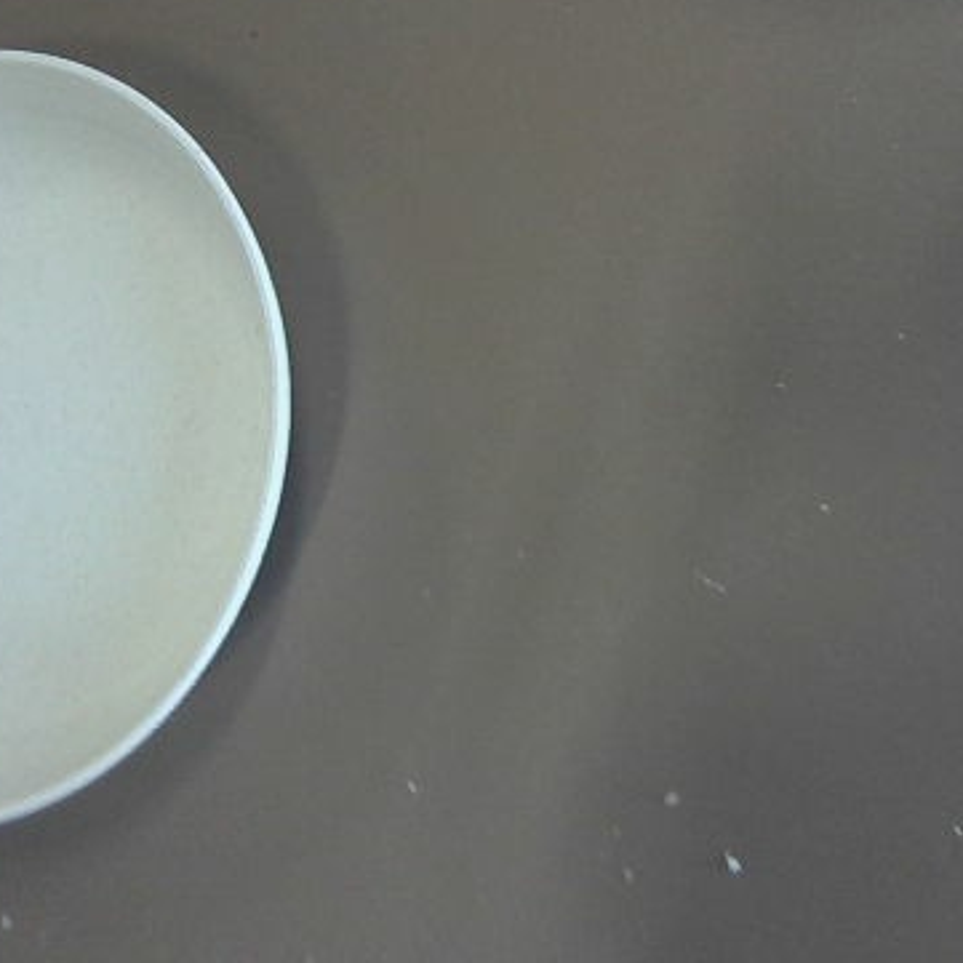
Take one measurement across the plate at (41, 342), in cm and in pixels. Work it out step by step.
Physical size ≈ 19.3 cm
Edge pixels: (38, 54), (38, 806)
Size in the image = 806 - 54 = 752 px
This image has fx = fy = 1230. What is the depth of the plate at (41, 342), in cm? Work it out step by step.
Depth = focal length · physical size / size in the image = 1230 · 19.3 / 752 = 31.6 cm
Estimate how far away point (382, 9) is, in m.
0.338
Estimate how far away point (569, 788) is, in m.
0.292
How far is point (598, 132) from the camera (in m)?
0.318
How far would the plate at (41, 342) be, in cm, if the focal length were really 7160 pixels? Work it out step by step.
Depth = focal length · physical size / size in the image = 7160 · 19.3 / 752 = 183.8 cm
